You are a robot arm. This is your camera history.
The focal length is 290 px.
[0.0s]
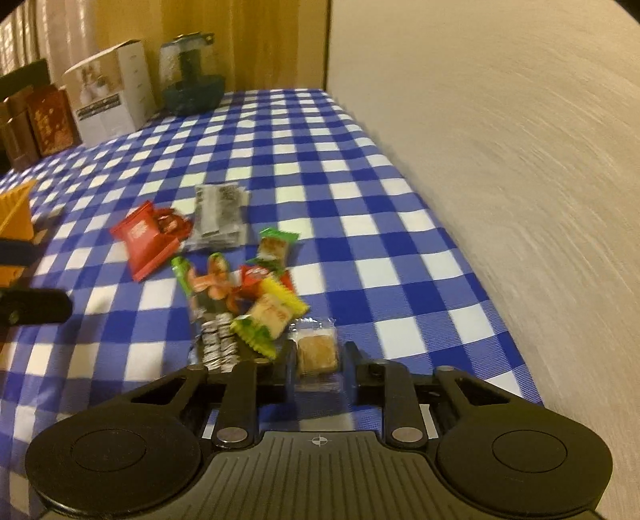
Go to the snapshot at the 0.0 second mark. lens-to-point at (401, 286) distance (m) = 0.21
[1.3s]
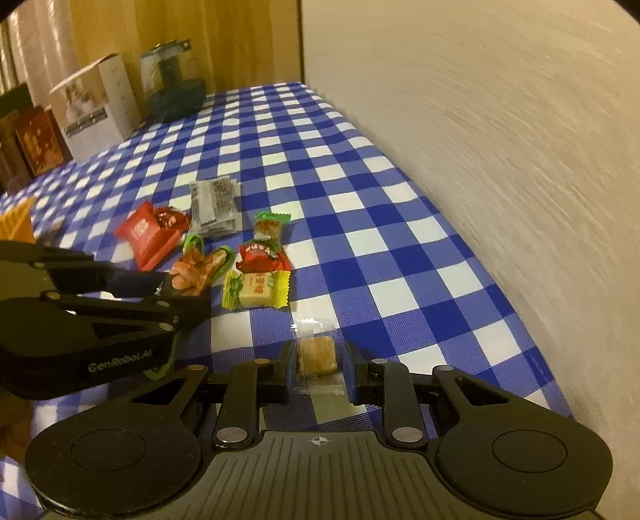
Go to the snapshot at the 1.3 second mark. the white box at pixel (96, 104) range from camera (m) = 0.37
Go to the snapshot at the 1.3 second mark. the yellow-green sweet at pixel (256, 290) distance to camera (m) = 0.19
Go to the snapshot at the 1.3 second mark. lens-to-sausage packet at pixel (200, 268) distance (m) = 0.20
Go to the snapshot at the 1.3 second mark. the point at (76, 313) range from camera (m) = 0.10
